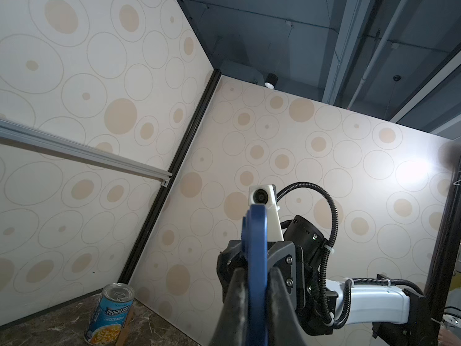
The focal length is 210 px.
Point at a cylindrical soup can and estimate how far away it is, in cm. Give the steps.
Pixel: (111, 312)
Edges: (95, 309), (125, 321)
Size in the image = sqrt((125 - 95)^2 + (321 - 309)^2) = 32 px
Real size: about 8.3 cm
Depth = focal length * real size / size in the image = 210 * 8.3 / 32 = 54.5 cm
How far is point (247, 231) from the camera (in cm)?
9.5
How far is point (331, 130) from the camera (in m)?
0.81
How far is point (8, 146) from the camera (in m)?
0.42
